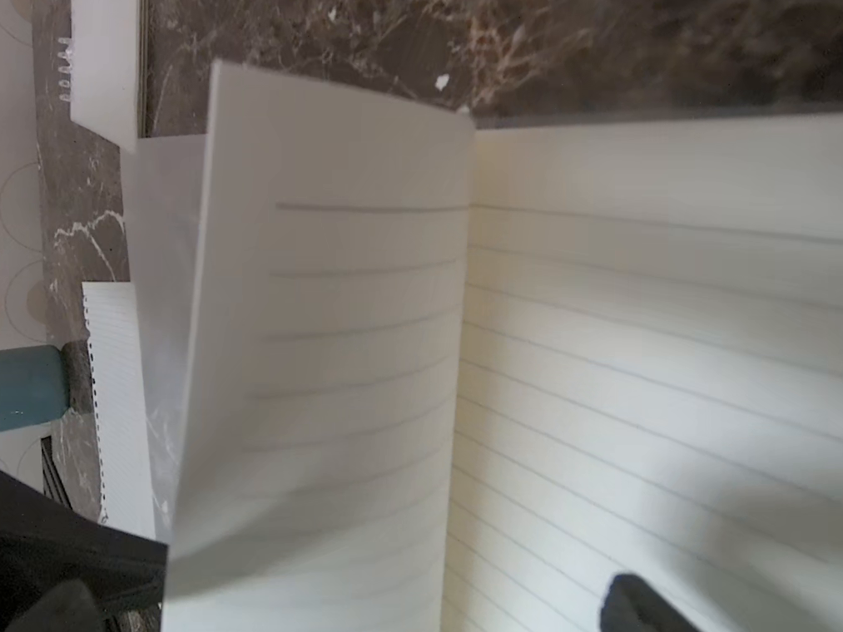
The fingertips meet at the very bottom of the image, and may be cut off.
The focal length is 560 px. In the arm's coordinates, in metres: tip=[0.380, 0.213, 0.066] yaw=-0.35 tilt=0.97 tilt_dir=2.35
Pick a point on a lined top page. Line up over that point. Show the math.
Lined top page: pixel (728, 283)
Going straight down, the gripper lands at: (542, 513)
Offset right in the picture ≈ 0.034 m
Offset up in the picture ≈ 0.053 m
Picture right, in the arm's axes = (cos(yaw), sin(yaw)) = (cos(-0.35), sin(-0.35)) = (0.939, -0.343)
Picture up, in the arm's axes = (-sin(yaw), cos(yaw)) = (0.343, 0.939)
Move = offset right × picture right + offset up × picture up = 0.034 × (0.939, -0.343) + 0.053 × (0.343, 0.939) = (0.050, 0.038) m
Target = tip + move = (0.380, 0.213) + (0.050, 0.038) = (0.430, 0.251) m
Length of the move = √(0.050² + 0.038²) = 0.063 m
Lined up already (within 0.02 m)? 0.063 ≥ 0.02, so no
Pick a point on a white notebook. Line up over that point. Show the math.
White notebook: pixel (557, 356)
Going straight down, the gripper lands at: (542, 513)
Offset right in the picture ≈ 0.002 m
Offset up in the picture ≈ 0.035 m
Picture right, in the arm's axes = (cos(yaw), sin(yaw)) = (cos(-0.35), sin(-0.35)) = (0.939, -0.343)
Picture up, in the arm's axes = (-sin(yaw), cos(yaw)) = (0.343, 0.939)
Move = offset right × picture right + offset up × picture up = 0.002 × (0.939, -0.343) + 0.035 × (0.343, 0.939) = (0.014, 0.032) m
Target = tip + move = (0.380, 0.213) + (0.014, 0.032) = (0.394, 0.245) m
Length of the move = √(0.014² + 0.032²) = 0.035 m
Lined up already (within 0.02 m)? 0.035 ≥ 0.02, so no
